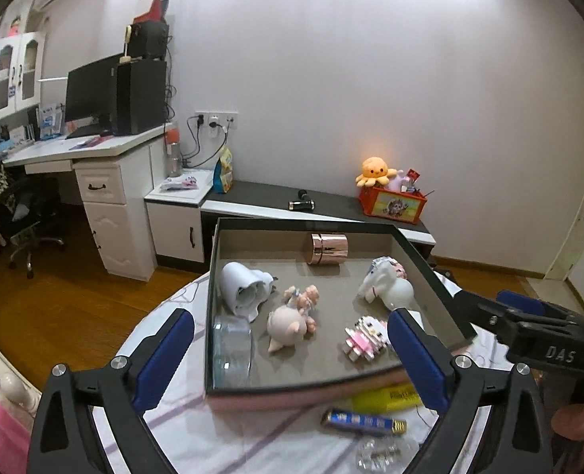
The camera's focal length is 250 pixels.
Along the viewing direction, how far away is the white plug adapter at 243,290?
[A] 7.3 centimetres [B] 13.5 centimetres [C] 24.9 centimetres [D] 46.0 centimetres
[C]
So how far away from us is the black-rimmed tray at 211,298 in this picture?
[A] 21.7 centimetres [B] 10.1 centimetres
[A]
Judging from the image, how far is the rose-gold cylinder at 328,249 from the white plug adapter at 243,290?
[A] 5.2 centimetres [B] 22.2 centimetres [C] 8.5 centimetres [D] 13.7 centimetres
[D]
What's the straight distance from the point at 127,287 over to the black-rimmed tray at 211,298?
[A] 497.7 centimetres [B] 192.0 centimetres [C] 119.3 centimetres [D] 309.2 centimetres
[C]
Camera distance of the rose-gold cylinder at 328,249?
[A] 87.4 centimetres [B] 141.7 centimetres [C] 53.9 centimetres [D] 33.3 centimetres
[D]
